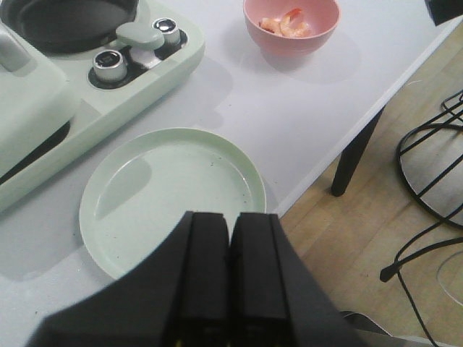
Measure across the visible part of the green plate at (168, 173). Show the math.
True span ≈ 18.2 cm
Edge pixels: (80, 226), (249, 159)
Apparent span = √((249 − 80)² + (226 − 159)²) = 182 px
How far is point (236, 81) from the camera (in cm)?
49.2
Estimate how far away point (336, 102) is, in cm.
47.6
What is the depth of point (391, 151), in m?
1.49
